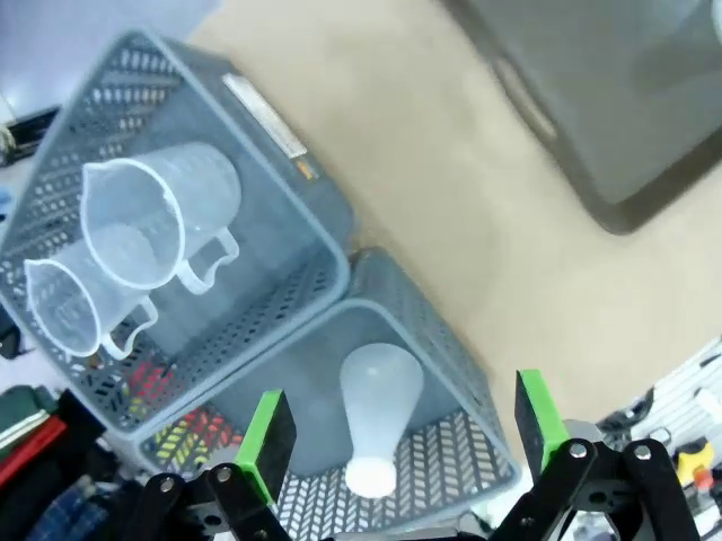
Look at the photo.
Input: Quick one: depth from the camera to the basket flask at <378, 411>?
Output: 33.0 centimeters
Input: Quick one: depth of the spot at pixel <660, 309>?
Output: 35.7 centimeters
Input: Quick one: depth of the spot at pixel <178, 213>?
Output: 24.0 centimeters
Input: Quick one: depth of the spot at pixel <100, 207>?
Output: 26.6 centimeters
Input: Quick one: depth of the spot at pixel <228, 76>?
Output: 27.1 centimeters
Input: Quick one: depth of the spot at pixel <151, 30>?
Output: 18.9 centimeters
